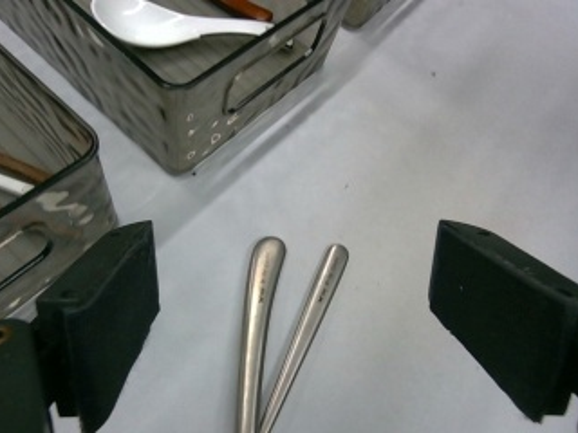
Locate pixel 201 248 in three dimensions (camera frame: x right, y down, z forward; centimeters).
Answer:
(-4.9, 1.7, 21.5)

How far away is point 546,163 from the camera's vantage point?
30.7 centimetres

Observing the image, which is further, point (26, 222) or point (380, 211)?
point (380, 211)

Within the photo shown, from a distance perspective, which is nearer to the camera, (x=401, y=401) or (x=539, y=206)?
(x=401, y=401)

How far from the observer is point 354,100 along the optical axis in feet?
0.943

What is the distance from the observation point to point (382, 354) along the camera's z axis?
0.215m

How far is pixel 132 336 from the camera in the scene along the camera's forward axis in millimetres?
82

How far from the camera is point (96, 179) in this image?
0.511 ft

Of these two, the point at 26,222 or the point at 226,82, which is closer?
the point at 26,222

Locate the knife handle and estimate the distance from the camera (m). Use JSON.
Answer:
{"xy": [259, 316], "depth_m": 0.204}

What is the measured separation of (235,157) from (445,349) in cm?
16.5

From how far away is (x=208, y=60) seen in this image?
0.268 m

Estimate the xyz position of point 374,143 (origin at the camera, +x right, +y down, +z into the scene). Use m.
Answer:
(0.059, -0.050, 0.275)

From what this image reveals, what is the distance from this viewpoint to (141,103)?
0.187 meters

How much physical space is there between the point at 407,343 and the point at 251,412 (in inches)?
3.67

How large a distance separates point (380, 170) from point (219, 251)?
0.400 feet

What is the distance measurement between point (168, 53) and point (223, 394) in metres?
0.217

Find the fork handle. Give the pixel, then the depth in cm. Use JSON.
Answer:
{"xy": [311, 307], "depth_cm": 21.4}

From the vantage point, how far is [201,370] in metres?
0.189
